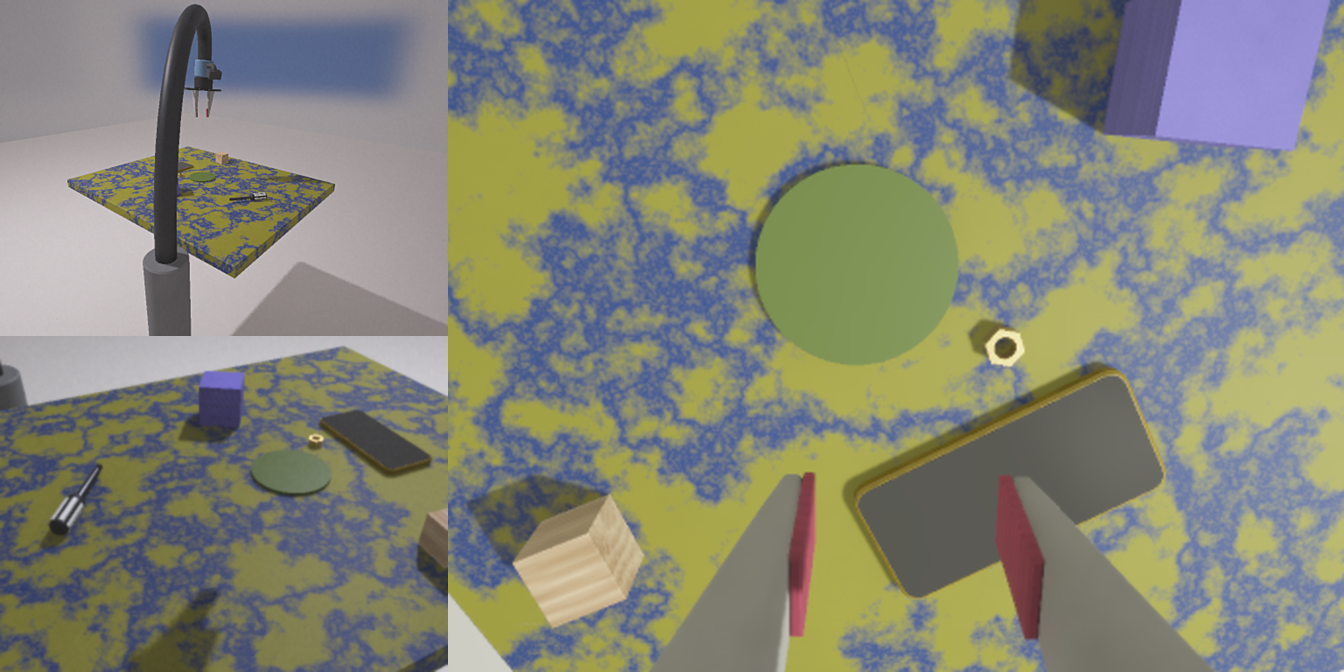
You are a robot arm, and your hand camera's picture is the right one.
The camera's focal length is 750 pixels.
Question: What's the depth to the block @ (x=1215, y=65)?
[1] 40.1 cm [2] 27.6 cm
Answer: [2] 27.6 cm

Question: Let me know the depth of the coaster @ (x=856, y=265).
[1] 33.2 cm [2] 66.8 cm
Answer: [1] 33.2 cm

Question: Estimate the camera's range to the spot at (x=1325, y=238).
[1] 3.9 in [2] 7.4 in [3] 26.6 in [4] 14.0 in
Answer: [4] 14.0 in

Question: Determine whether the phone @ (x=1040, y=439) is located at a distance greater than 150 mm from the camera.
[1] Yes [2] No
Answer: [1] Yes

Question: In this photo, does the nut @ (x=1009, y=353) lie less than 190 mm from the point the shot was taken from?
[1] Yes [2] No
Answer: [2] No

